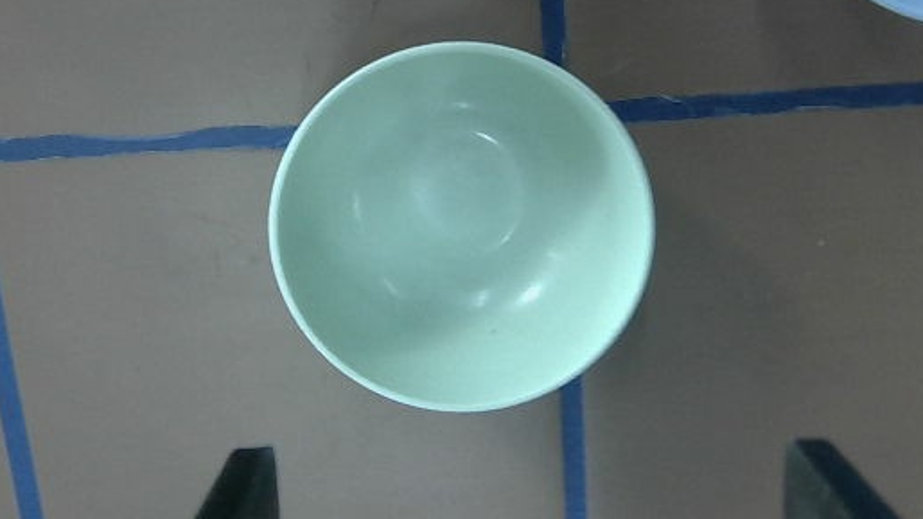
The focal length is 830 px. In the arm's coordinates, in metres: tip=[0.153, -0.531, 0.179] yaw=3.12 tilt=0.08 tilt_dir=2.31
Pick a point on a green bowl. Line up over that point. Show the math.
Green bowl: pixel (462, 221)
Where the gripper would land: (468, 225)
Offset right in the picture ~ -0.002 m
Offset up in the picture ~ 0.002 m
Picture right, in the arm's axes = (cos(yaw), sin(yaw)) = (cos(3.12), sin(3.12)) = (-1.000, 0.022)
Picture up, in the arm's axes = (-sin(yaw), cos(yaw)) = (-0.022, -1.000)
Move = offset right * picture right + offset up * picture up = -0.002 * (-1.000, 0.022) + 0.002 * (-0.022, -1.000) = (0.002, -0.002) m
Target = tip + move = (0.153, -0.531) + (0.002, -0.002) = (0.155, -0.533) m
Distance to move = sqrt(0.002**2 + (-0.002)**2) = 0.003 m
Lined up to begin with (within 0.02 m)? 0.003 < 0.02, so yes
